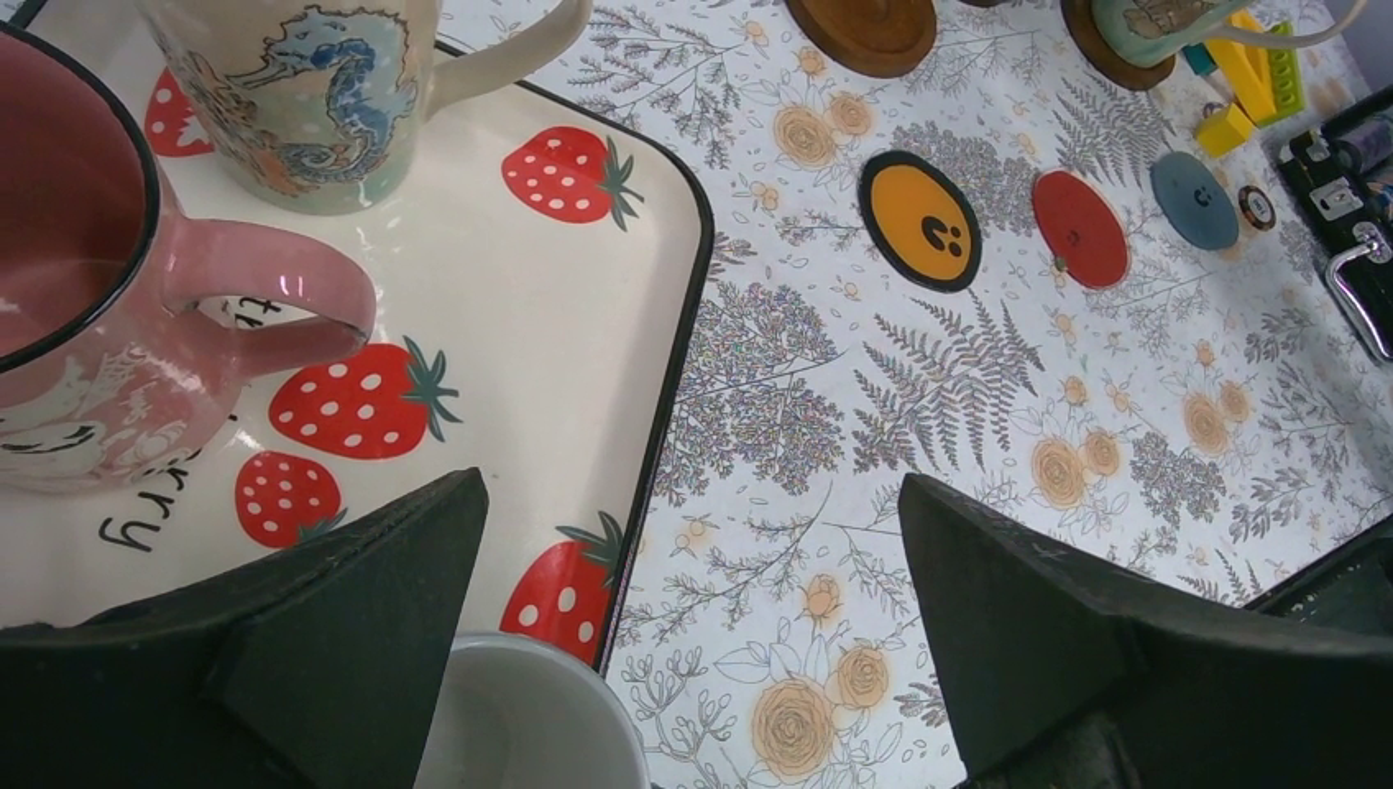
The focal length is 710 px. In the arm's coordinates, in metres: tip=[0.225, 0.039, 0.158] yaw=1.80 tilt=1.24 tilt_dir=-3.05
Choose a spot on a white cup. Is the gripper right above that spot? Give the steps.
White cup: at (529, 727)
Spot straight below the gripper: (561, 566)
Gap right in the picture ≈ -0.014 m
Gap up in the picture ≈ -0.054 m
Picture right, in the arm's axes = (cos(yaw), sin(yaw)) = (cos(1.80), sin(1.80)) = (-0.227, 0.974)
Picture up, in the arm's axes = (-sin(yaw), cos(yaw)) = (-0.974, -0.227)
Move = gap right × picture right + gap up × picture up = -0.014 × (-0.227, 0.974) + (-0.054) × (-0.974, -0.227) = (0.056, -0.001) m
Goal = tip + move = (0.225, 0.039) + (0.056, -0.001) = (0.281, 0.038) m
Distance to move = √(0.056² + (-0.001)²) = 0.056 m
Lined up (within 0.02 m)? 0.056 ≥ 0.02, so no
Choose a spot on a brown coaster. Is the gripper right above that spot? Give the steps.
Brown coaster: at (878, 36)
Spot straight below the gripper: (561, 566)
Gap right in the picture ≈ 0.170 m
Gap up in the picture ≈ 0.324 m
Picture right, in the arm's axes = (cos(yaw), sin(yaw)) = (cos(1.80), sin(1.80)) = (-0.227, 0.974)
Picture up, in the arm's axes = (-sin(yaw), cos(yaw)) = (-0.974, -0.227)
Move = gap right × picture right + gap up × picture up = 0.170 × (-0.227, 0.974) + 0.324 × (-0.974, -0.227) = (-0.354, 0.092) m
Goal = tip + move = (0.225, 0.039) + (-0.354, 0.092) = (-0.129, 0.131) m
Distance to move = √((-0.354)² + 0.092²) = 0.366 m
Lined up (within 0.02 m)? 0.366 ≥ 0.02, so no
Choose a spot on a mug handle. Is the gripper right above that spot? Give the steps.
Mug handle: at (472, 74)
Spot straight below the gripper: (561, 566)
Gap right in the picture ≈ -0.056 m
Gap up in the picture ≈ 0.167 m
Picture right, in the arm's axes = (cos(yaw), sin(yaw)) = (cos(1.80), sin(1.80)) = (-0.227, 0.974)
Picture up, in the arm's axes = (-sin(yaw), cos(yaw)) = (-0.974, -0.227)
Move = gap right × picture right + gap up × picture up = -0.056 × (-0.227, 0.974) + 0.167 × (-0.974, -0.227) = (-0.150, -0.092) m
Goal = tip + move = (0.225, 0.039) + (-0.150, -0.092) = (0.075, -0.053) m
Distance to move = √((-0.150)² + (-0.092)²) = 0.176 m
Lined up (within 0.02 m)? 0.176 ≥ 0.02, so no
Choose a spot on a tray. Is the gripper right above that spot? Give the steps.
Tray: at (539, 304)
Spot straight below the gripper: (561, 566)
Gap right in the picture ≈ -0.018 m
Gap up in the picture ≈ 0.109 m
Picture right, in the arm's axes = (cos(yaw), sin(yaw)) = (cos(1.80), sin(1.80)) = (-0.227, 0.974)
Picture up, in the arm's axes = (-sin(yaw), cos(yaw)) = (-0.974, -0.227)
Move = gap right × picture right + gap up × picture up = -0.018 × (-0.227, 0.974) + 0.109 × (-0.974, -0.227) = (-0.102, -0.042) m
Goal = tip + move = (0.225, 0.039) + (-0.102, -0.042) = (0.123, -0.003) m
Distance to move = √((-0.102)² + (-0.042)²) = 0.110 m
Lined up (within 0.02 m)? 0.110 ≥ 0.02, so no
